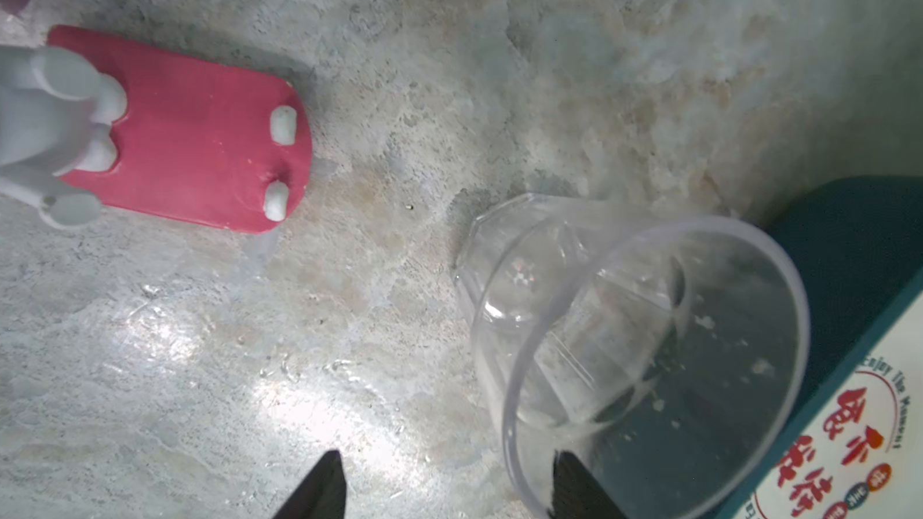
<question>Looking at this frame, should the TCP go left to align with the plate @ (875, 483)? (yes/no)</question>
<answer>No.</answer>
<question>Tell me how much farther the gripper must advance to line up with the plate @ (875, 483). Report lengths in meters. Tell me briefly.</question>
<answer>Roughly 0.082 m.</answer>
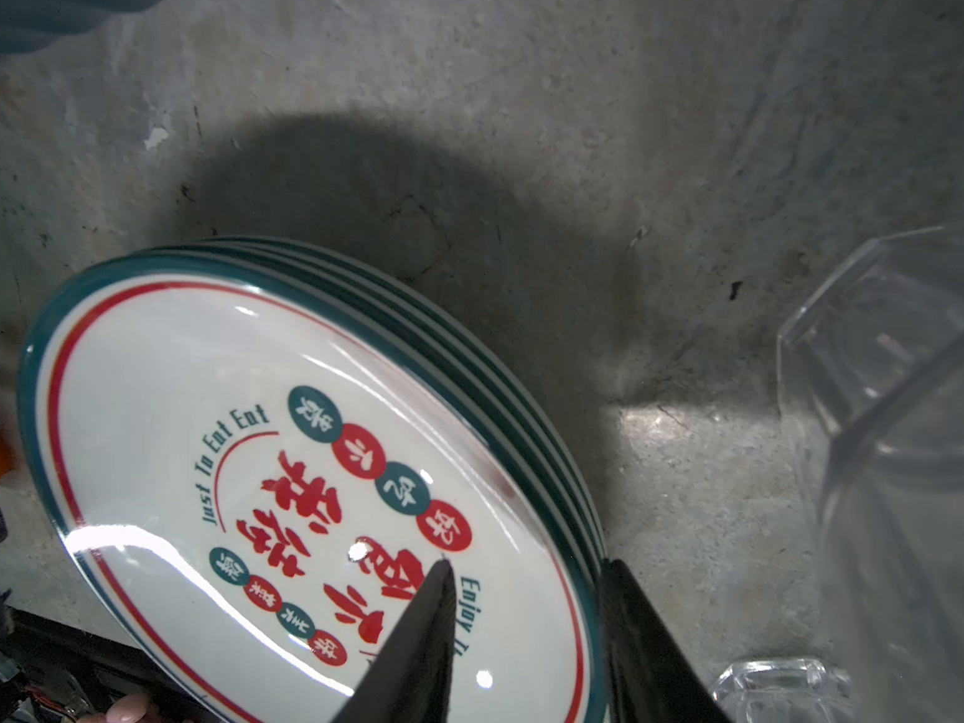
<question>Looking at this frame, should the TCP go left to align with the top plate @ (262, 480)? (yes/no)</question>
<answer>Yes.</answer>
<question>Tell me how much farther the gripper must advance to line up with the top plate @ (262, 480). Report lengths in meters. Tell me briefly.</question>
<answer>Roughly 0.045 m.</answer>
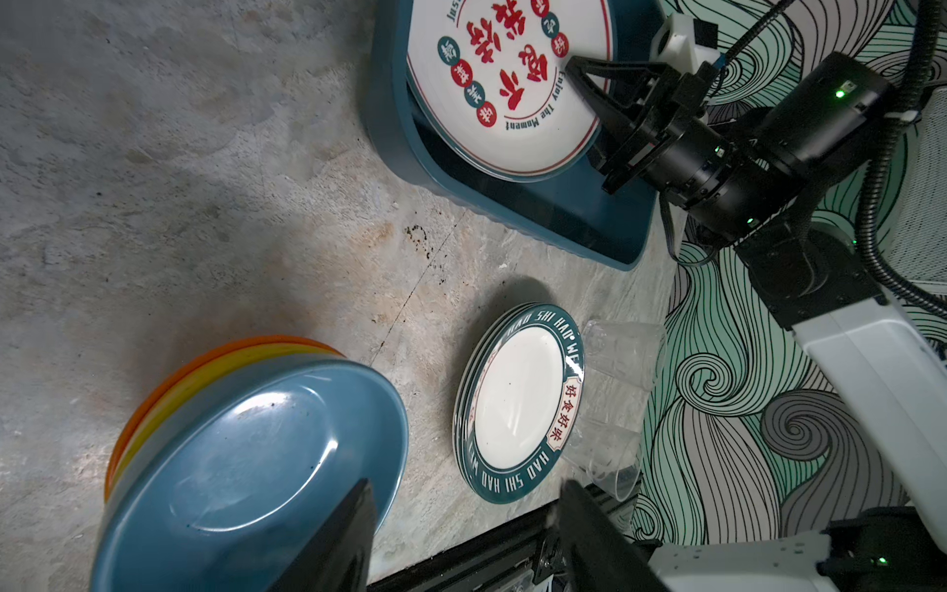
<question>Looking at this frame, should the TCP go left to align with the lettered plate @ (528, 375)? (yes/no)</question>
<answer>No.</answer>
<question>Tell me how much farther the gripper must advance to line up with the lettered plate @ (528, 375). Report lengths in meters. Tell me briefly.</question>
<answer>Roughly 0.243 m.</answer>
